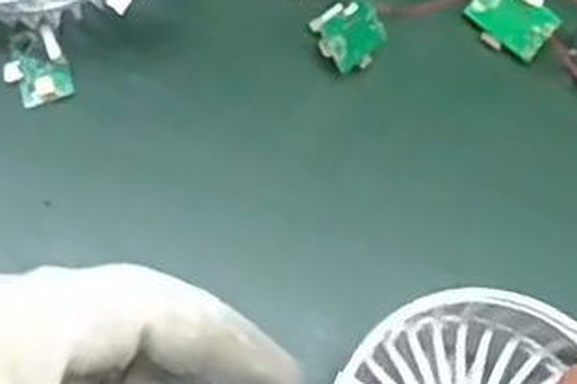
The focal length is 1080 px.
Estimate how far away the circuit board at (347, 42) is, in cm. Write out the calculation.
Endpoints: (328, 7), (370, 65)
Real size ≈ 2.6 cm
Size in pixels = sqrt((370 - 328)^2 + (65 - 7)^2) = 72 px
Depth = focal length * real size / size in pixels = 1080 * 2.6 / 72 = 39.0 cm
